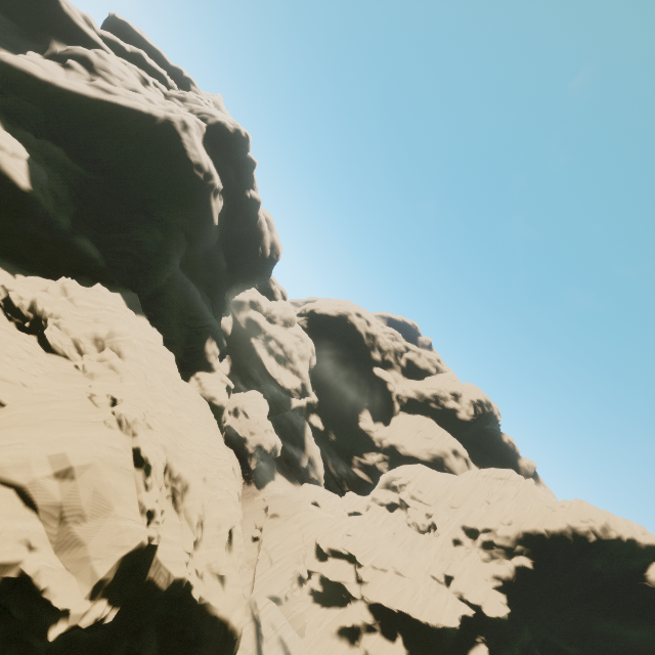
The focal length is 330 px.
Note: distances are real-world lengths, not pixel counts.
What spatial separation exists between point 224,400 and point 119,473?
27888 millimetres

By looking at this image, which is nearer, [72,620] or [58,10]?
[72,620]

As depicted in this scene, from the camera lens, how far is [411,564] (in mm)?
42781

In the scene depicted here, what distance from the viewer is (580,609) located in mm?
38062

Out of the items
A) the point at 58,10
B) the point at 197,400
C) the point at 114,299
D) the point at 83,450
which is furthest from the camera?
the point at 58,10

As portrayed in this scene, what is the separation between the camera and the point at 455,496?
194 ft

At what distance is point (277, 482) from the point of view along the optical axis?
6638 centimetres

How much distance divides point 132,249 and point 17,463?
29.4m

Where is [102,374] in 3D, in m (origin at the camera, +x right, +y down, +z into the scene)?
(-14.23, 2.95, 20.75)

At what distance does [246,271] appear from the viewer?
63.8 meters

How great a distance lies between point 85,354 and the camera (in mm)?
21078

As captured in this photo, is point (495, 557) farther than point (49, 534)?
Yes

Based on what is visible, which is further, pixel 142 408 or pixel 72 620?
pixel 142 408

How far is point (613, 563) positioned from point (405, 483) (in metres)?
31.1

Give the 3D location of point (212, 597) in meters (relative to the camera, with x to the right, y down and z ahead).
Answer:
(-7.43, 17.41, 21.14)

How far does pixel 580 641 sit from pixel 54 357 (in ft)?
200

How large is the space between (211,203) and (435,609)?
55824mm

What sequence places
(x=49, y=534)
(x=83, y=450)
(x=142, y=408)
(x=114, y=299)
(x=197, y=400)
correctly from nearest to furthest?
(x=49, y=534), (x=83, y=450), (x=142, y=408), (x=114, y=299), (x=197, y=400)

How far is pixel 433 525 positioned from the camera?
51.0 meters

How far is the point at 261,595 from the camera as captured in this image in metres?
38.8

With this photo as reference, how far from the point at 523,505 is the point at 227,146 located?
70.0 metres

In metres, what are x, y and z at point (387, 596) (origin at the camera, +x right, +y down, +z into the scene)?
(6.63, 29.76, 36.28)

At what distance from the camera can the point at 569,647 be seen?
131 feet
